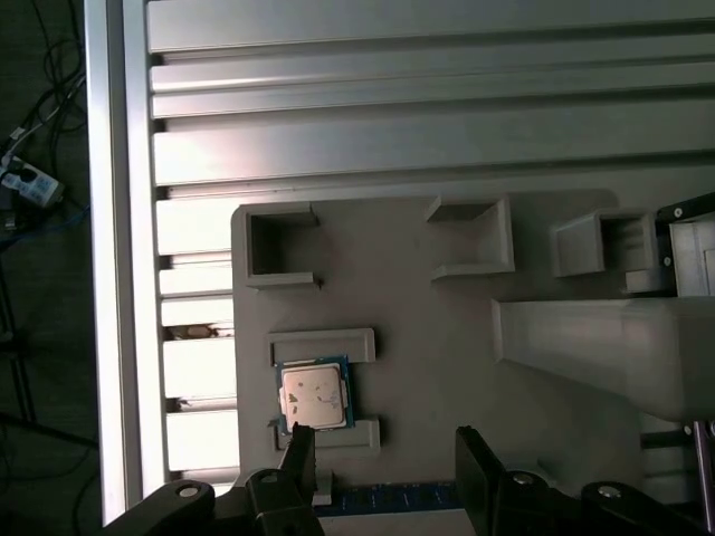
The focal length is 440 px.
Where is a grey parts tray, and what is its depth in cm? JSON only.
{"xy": [373, 251], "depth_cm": 24.2}
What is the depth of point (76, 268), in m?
1.072
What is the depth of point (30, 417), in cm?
104.5
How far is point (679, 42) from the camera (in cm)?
26.0
